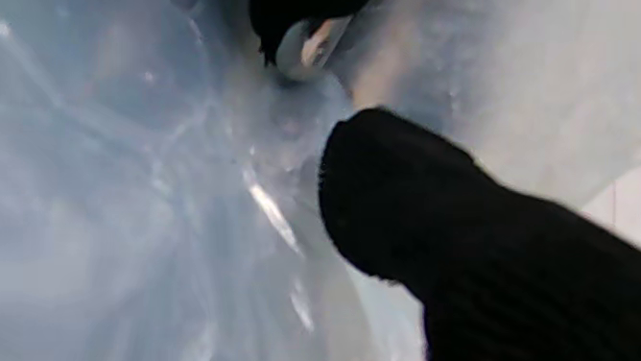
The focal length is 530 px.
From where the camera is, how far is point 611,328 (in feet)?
0.19

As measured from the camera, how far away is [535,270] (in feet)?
0.21

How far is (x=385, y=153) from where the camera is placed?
85 millimetres

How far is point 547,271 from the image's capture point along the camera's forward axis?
63mm

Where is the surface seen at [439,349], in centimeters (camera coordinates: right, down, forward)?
(1.4, 2.1, 6.7)

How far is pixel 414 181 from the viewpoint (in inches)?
3.12

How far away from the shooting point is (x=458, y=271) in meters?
0.07

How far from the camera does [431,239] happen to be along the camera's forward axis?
0.237 feet

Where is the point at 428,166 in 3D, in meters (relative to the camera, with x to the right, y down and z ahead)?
(0.015, -0.002, 0.081)

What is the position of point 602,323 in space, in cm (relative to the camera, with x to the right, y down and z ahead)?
(2.7, 1.5, 5.8)

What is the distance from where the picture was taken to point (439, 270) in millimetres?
69

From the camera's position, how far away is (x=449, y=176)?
0.08m
